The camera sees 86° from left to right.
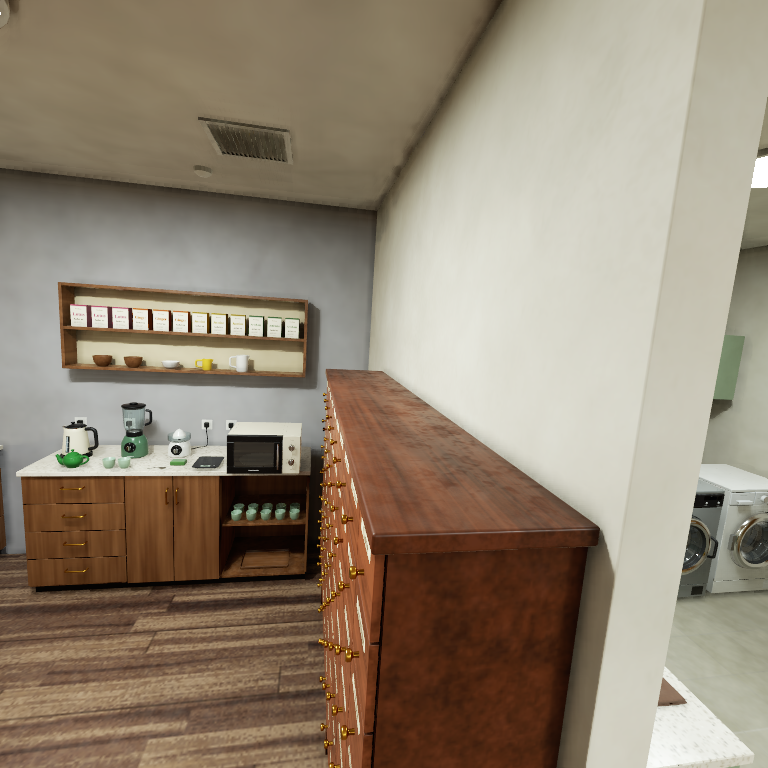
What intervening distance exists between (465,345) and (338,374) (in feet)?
3.932

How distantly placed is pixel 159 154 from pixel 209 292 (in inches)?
37.76

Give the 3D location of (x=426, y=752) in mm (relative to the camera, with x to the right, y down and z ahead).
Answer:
(71, 619, 684)

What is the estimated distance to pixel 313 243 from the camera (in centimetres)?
310.3

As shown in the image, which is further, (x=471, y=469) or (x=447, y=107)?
(x=447, y=107)

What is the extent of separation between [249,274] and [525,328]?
262.5 cm

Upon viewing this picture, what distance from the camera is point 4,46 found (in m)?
1.407

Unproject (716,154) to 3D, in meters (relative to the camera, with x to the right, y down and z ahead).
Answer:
(0.441, -0.304, 0.540)

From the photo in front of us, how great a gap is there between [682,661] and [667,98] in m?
3.120

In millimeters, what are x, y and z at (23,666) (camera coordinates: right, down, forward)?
(-1885, 1477, 2129)

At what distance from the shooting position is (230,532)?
10.250ft

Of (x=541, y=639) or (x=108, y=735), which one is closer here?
(x=541, y=639)

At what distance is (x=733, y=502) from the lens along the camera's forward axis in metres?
2.997

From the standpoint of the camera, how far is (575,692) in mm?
696

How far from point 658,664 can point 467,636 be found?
311mm

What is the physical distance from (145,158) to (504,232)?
2.349 m

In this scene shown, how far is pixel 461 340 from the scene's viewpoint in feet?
4.212

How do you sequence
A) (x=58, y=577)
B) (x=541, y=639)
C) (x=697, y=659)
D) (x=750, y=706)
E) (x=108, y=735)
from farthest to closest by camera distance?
(x=58, y=577), (x=697, y=659), (x=750, y=706), (x=108, y=735), (x=541, y=639)

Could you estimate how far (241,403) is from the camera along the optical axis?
3.192 metres

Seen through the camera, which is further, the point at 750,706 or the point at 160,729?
the point at 750,706

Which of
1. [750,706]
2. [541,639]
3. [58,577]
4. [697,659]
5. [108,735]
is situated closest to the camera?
[541,639]

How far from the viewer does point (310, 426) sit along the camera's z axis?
331.4 centimetres

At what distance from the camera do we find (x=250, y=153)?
2.171 metres
